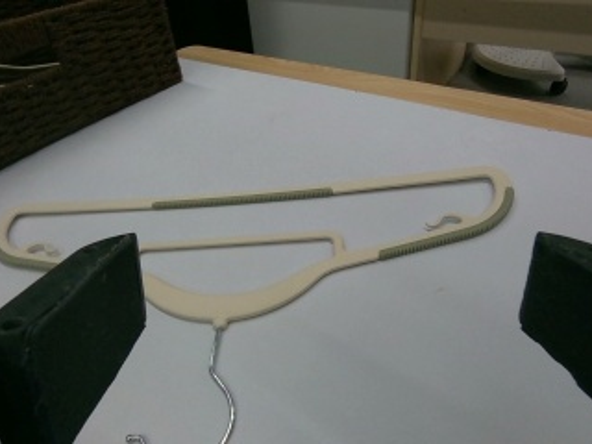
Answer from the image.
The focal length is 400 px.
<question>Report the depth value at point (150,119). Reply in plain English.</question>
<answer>The camera sees point (150,119) at a depth of 46.0 cm.</answer>
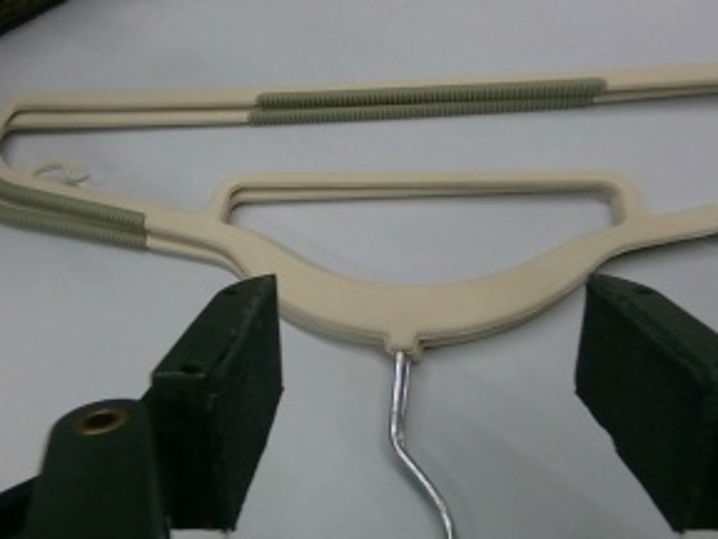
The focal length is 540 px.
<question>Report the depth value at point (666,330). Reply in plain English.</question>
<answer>The camera sees point (666,330) at a depth of 7.6 cm.</answer>
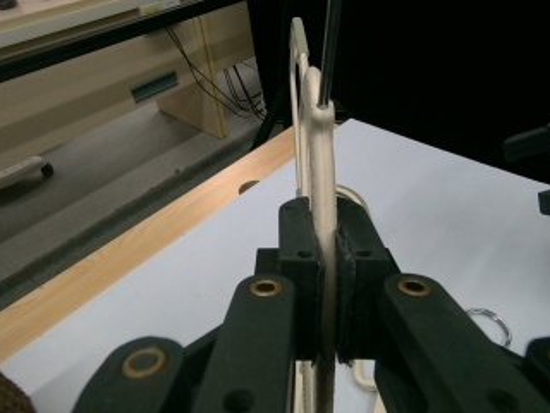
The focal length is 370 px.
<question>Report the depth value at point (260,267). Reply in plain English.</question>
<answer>The camera sees point (260,267) at a depth of 9.2 cm.</answer>
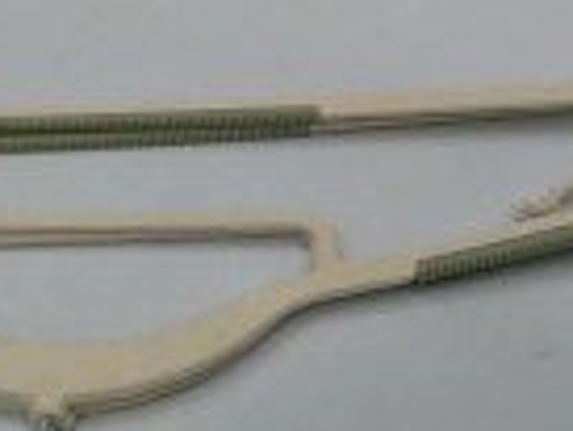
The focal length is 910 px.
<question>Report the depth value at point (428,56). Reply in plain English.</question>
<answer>The camera sees point (428,56) at a depth of 36.2 cm.</answer>
